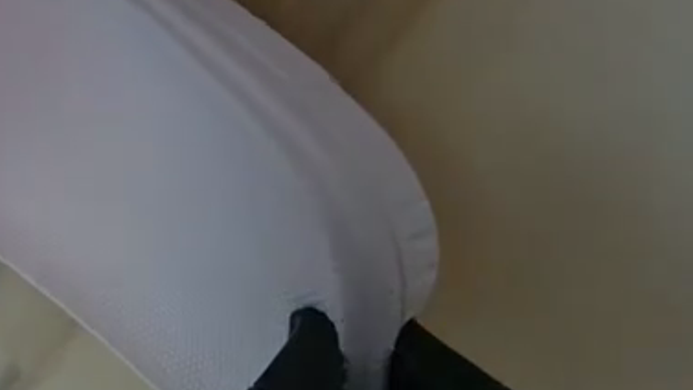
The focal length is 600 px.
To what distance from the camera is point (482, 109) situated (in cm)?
13.2

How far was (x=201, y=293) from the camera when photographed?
12.8 cm

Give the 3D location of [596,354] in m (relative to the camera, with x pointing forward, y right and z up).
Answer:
(0.123, 0.051, -0.033)

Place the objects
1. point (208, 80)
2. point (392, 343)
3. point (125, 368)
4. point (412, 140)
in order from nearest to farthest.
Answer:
point (392, 343), point (208, 80), point (412, 140), point (125, 368)

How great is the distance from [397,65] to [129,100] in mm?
61

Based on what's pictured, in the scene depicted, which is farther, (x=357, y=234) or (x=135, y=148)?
(x=135, y=148)

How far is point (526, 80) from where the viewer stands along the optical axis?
0.423 ft

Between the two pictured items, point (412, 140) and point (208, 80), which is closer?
point (208, 80)

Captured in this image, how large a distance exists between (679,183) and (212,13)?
3.80 inches

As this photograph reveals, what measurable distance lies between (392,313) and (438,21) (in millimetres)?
69

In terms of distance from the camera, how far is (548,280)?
0.414 ft

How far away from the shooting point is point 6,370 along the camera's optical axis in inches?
6.97

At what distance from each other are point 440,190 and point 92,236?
86mm

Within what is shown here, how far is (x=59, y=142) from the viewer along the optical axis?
14.7cm

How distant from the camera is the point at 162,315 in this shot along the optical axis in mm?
137

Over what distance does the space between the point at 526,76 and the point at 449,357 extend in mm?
69

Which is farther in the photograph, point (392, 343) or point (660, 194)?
point (660, 194)

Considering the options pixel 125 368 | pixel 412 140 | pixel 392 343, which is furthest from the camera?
pixel 125 368

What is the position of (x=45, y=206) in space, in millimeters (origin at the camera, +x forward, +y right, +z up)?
(152, -80, -3)

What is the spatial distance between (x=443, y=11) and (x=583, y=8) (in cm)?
2.8

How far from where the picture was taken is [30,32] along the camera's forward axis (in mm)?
147

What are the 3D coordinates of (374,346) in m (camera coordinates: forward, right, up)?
(0.098, 0.004, -0.025)

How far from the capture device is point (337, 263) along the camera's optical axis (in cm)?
10.0
